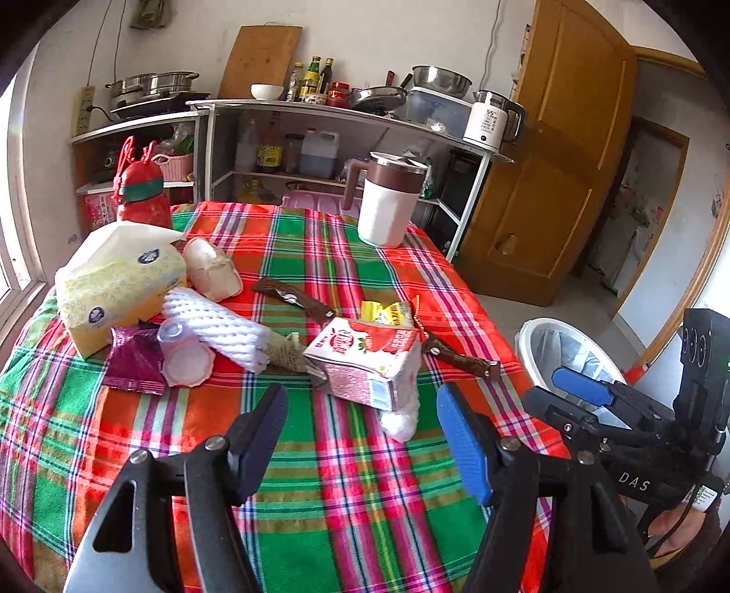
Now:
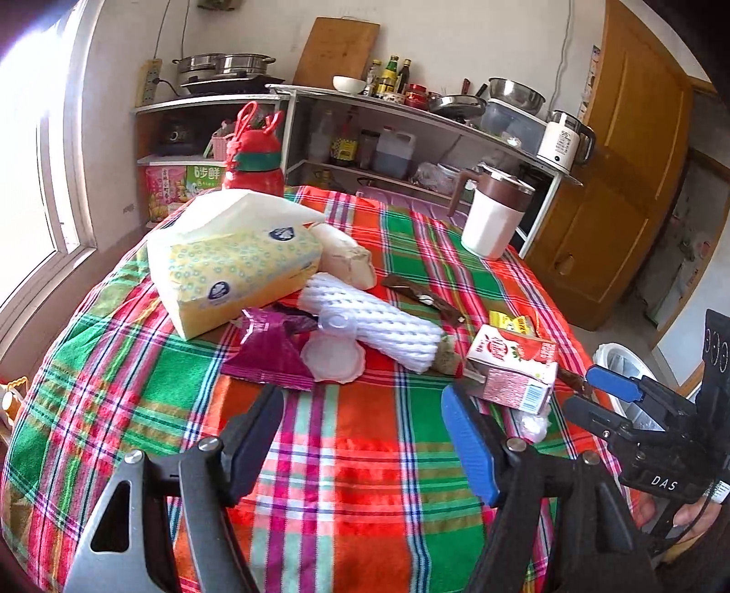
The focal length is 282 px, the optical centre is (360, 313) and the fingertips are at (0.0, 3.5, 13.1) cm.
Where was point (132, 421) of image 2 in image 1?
[48, 428]
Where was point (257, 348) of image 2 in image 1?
[119, 360]
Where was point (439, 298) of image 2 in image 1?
[306, 295]
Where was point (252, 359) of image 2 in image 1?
[118, 370]
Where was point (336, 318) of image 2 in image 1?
[173, 328]
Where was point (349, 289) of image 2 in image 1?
[194, 300]
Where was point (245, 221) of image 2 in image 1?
[118, 251]
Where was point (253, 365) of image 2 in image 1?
[121, 375]
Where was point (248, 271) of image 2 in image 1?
[118, 295]
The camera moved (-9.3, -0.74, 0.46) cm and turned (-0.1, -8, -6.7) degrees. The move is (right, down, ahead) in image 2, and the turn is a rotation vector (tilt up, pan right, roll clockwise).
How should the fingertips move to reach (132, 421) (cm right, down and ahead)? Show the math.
Match in image 1: (48, 428)
Lens distortion: too large to triangulate
Estimated depth ≈ 12.5 cm
Right of the camera ≈ -14.6 cm
Down from the camera ≈ 6.9 cm
Offset = (right, down, depth) − fingertips = (-14.6, 6.9, 12.5) − (0.0, 3.5, 13.1) = (-14.6, 3.4, -0.6) cm
Would the fingertips close on that exact spot? no
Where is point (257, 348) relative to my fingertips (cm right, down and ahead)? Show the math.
Match in image 1: (119, 360)
Lens distortion: too large to triangulate
Estimated depth ≈ 16.7 cm
Right of the camera ≈ -6.5 cm
Down from the camera ≈ 2.2 cm
Offset = (right, down, depth) − fingertips = (-6.5, 2.2, 16.7) − (0.0, 3.5, 13.1) = (-6.5, -1.3, 3.6) cm
Would the fingertips close on that exact spot? no
